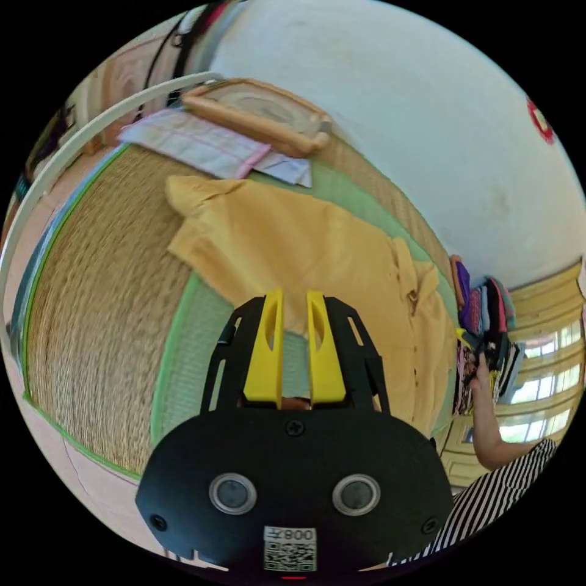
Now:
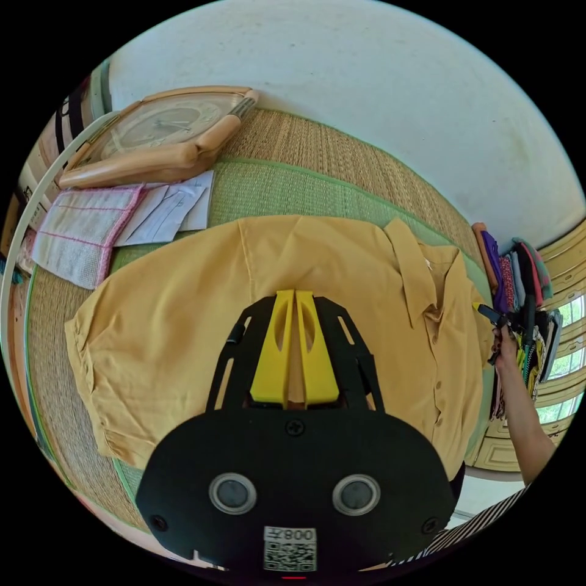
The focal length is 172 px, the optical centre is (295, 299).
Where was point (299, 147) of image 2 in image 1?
[348, 167]
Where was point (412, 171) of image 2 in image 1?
[410, 203]
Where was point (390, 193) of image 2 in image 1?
[393, 211]
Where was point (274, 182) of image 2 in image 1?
[338, 182]
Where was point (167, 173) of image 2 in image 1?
[287, 147]
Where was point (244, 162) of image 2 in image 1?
[322, 163]
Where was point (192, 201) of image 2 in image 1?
[300, 171]
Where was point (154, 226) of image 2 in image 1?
[279, 172]
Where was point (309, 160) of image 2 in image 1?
[353, 177]
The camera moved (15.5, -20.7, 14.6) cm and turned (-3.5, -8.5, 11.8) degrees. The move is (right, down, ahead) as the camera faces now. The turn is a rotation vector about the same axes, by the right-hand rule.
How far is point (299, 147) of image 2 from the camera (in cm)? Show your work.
In image 1: (348, 167)
Lens distortion: too large to triangulate
Depth ≈ 31.6 cm
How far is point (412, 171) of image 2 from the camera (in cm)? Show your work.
In image 1: (410, 203)
Lens distortion: too large to triangulate
Depth ≈ 48.1 cm
